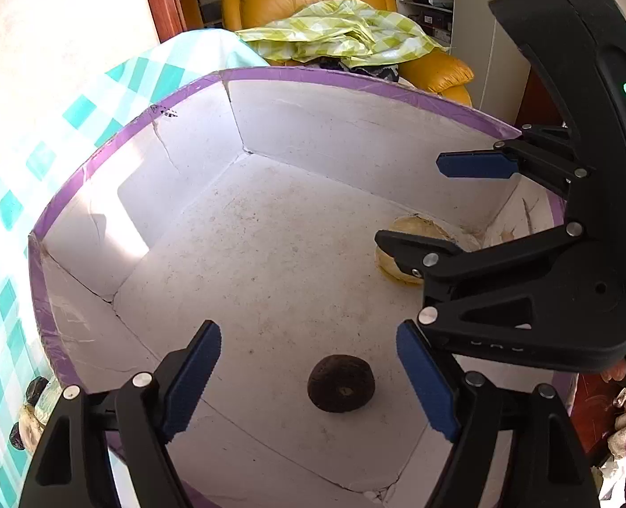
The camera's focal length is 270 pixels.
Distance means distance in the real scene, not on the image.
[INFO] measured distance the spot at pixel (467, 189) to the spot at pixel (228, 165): 25.7 centimetres
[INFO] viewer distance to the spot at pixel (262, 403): 16.8 centimetres
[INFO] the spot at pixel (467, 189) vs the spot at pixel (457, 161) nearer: The spot at pixel (457, 161)
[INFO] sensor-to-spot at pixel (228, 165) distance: 30.3 centimetres
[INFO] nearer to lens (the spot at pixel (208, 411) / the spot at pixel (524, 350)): The spot at pixel (524, 350)
